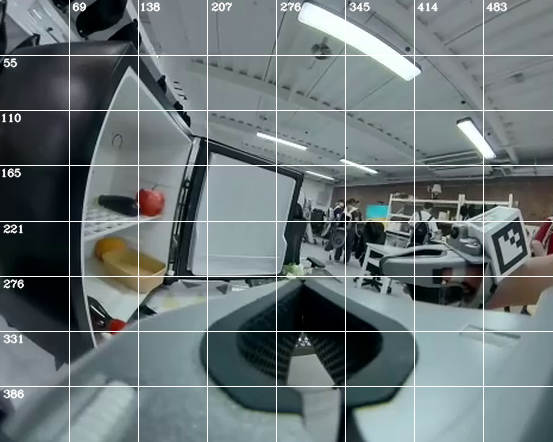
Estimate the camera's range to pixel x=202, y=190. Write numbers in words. Twenty-one inches
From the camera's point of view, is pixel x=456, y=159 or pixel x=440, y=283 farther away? Pixel x=456, y=159
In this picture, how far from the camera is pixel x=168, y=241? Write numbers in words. Twenty-one inches
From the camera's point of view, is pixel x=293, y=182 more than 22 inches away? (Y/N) Y
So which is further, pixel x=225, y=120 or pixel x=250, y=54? Pixel x=225, y=120
